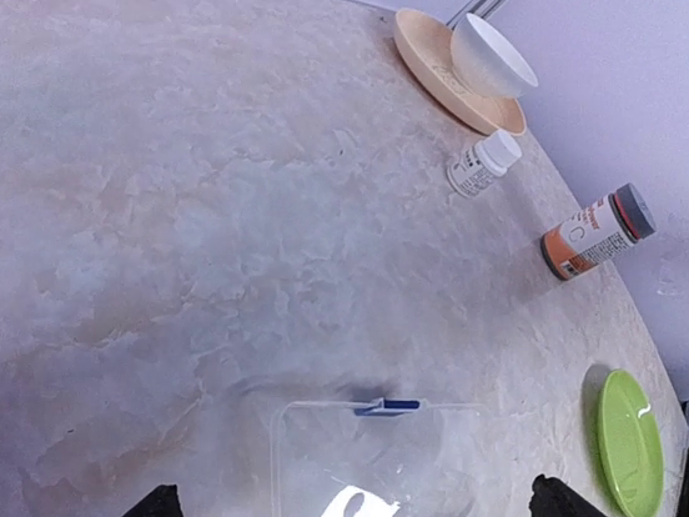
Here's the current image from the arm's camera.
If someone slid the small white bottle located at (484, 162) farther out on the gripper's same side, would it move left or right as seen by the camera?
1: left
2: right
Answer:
2
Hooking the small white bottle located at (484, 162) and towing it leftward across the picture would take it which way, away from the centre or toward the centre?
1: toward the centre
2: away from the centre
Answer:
1
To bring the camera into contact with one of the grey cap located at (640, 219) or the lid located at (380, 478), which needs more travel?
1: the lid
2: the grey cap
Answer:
2
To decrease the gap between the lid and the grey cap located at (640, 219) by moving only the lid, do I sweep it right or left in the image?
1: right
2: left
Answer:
1
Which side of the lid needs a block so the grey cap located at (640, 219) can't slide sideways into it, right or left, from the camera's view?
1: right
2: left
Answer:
1
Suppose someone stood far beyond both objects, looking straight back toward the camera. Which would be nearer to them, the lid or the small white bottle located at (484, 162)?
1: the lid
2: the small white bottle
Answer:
2
